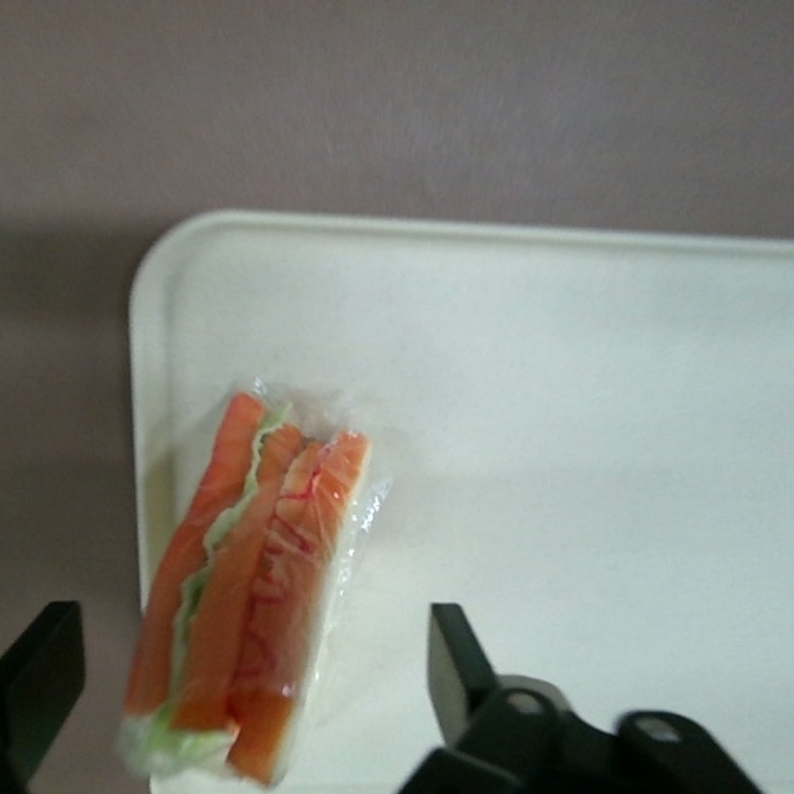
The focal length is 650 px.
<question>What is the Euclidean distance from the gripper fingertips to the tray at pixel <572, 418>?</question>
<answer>14.4 centimeters.</answer>
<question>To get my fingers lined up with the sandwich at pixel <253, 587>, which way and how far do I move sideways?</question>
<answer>0.2 centimeters left or so.</answer>
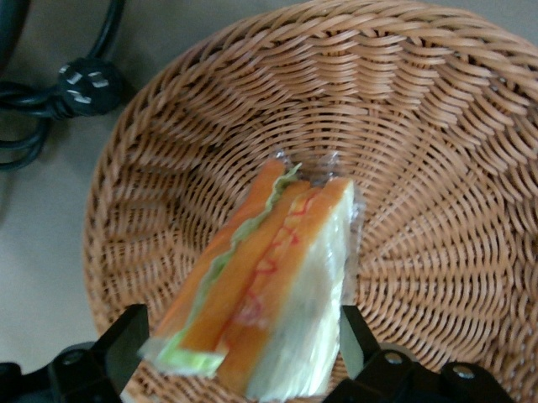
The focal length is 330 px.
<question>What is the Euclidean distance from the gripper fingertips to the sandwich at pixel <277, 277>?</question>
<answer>5.1 centimeters.</answer>
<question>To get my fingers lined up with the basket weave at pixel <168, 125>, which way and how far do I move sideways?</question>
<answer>4.5 centimeters left or so.</answer>
